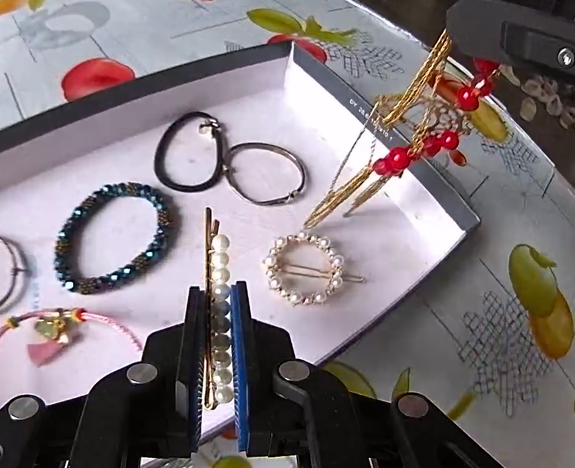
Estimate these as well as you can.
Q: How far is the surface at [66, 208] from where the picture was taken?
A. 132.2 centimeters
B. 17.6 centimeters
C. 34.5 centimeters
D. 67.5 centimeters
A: B. 17.6 centimeters
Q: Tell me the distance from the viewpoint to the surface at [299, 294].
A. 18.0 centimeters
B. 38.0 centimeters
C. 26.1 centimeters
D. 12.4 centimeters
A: A. 18.0 centimeters
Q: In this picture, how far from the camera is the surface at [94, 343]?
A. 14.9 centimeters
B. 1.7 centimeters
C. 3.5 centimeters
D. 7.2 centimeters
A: A. 14.9 centimeters
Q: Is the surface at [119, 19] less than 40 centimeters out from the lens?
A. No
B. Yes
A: B. Yes
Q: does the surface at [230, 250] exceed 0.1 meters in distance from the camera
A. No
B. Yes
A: B. Yes
